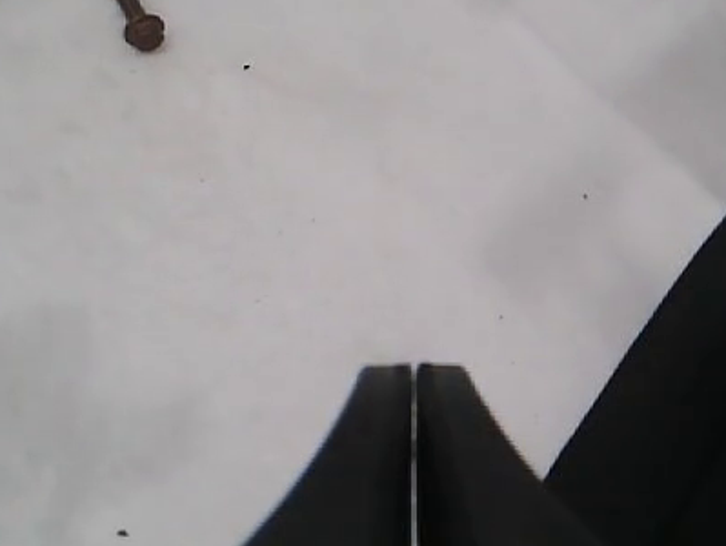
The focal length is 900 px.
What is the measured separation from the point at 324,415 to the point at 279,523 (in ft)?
1.073

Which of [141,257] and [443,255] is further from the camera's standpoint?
[443,255]

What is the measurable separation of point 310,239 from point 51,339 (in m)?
0.125

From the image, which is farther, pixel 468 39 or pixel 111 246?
pixel 468 39

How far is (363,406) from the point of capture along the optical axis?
0.338 feet

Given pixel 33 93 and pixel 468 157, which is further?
pixel 468 157

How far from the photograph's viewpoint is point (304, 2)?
0.506 metres

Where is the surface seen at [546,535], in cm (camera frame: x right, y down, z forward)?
(1.6, 2.2, 7.8)

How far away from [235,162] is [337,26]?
11.5 centimetres

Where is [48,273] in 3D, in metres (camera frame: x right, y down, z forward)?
(-0.134, 0.000, 0.394)

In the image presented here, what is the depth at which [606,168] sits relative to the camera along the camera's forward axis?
0.526 metres

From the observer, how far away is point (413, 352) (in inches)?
17.06

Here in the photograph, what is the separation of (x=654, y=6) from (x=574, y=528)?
597mm

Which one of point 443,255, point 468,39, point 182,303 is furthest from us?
point 468,39

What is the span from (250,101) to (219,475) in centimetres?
19.1

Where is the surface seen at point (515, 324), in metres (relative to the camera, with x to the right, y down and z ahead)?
(0.078, 0.026, 0.458)

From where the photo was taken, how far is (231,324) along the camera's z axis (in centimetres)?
41.0

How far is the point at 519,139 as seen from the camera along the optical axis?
51.3cm

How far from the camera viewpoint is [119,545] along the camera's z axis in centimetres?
36.0

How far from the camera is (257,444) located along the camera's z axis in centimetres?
39.2

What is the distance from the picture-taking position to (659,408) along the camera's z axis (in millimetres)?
465

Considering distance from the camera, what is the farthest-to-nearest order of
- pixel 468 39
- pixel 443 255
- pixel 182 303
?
pixel 468 39 → pixel 443 255 → pixel 182 303

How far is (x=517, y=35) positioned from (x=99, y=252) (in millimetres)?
293
